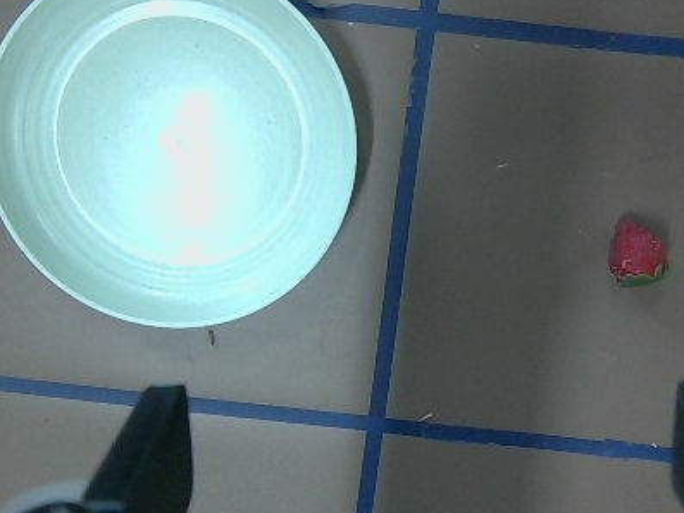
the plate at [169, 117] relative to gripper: Left by 0.128 m, up by 0.028 m, forward by 0.287 m
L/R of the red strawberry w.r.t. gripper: Right
